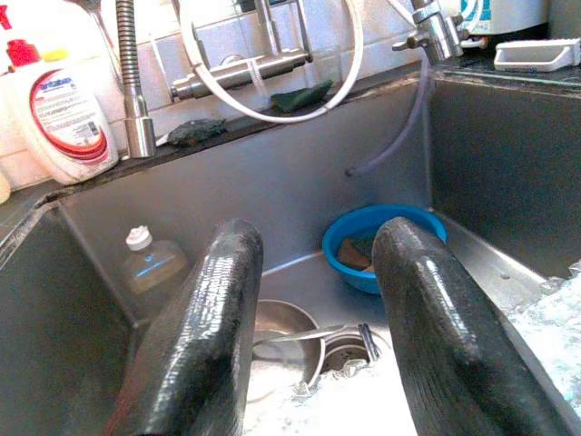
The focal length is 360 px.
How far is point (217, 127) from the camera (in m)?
0.461
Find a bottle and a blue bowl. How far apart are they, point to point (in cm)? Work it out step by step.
Bottle: at (156, 270), depth ~ 43.0 cm
Blue bowl: at (361, 222), depth ~ 54.1 cm
Offset across the image ~ 27.2 cm
Depth offset = 54.1 - 43.0 = 11.1 cm
Distance = sqrt(offset across the image**2 + depth offset**2) = sqrt(27.2**2 + 11.1**2) = 29.4 cm
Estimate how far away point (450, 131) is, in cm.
48.0
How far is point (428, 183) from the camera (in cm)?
56.4
